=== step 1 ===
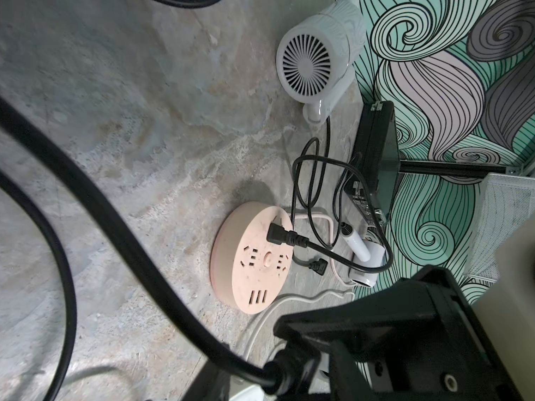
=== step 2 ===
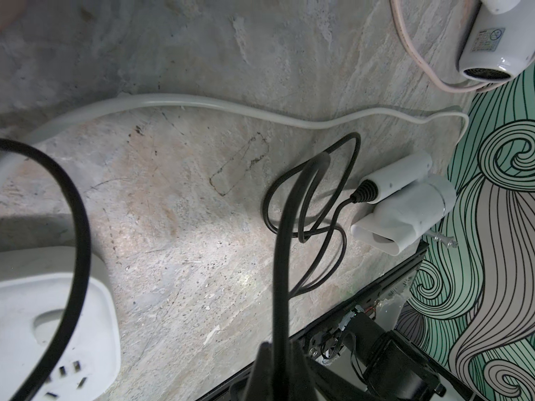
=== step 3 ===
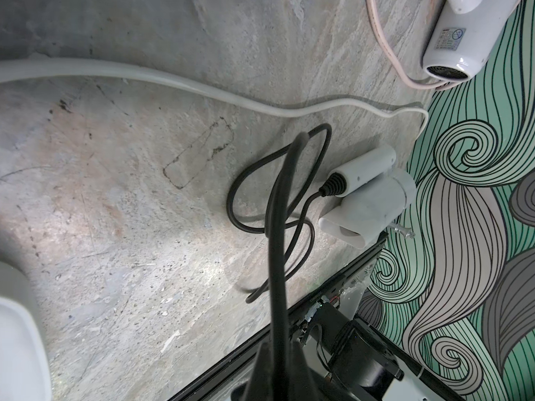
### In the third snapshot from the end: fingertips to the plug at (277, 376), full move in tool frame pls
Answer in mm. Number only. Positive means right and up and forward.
-1, -5, -6

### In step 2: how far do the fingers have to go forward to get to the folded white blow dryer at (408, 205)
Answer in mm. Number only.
215

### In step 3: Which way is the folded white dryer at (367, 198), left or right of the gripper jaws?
right

